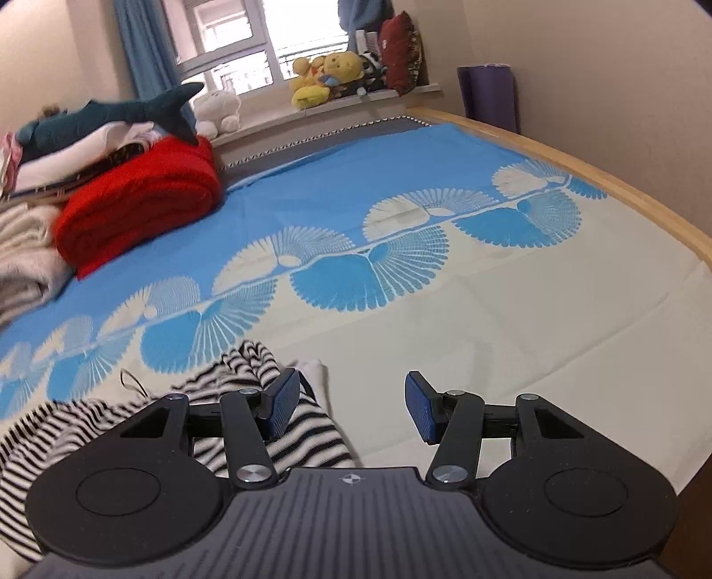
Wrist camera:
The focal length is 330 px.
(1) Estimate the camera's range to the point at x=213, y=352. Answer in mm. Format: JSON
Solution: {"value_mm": 450}
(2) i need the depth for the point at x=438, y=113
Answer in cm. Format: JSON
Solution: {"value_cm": 113.5}
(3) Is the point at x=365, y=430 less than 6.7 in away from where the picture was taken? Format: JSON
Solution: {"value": false}
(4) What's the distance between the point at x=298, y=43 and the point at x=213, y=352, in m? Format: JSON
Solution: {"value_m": 2.143}
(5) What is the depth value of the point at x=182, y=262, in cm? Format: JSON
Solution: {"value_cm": 70.9}
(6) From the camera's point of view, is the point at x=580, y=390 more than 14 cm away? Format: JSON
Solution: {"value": true}
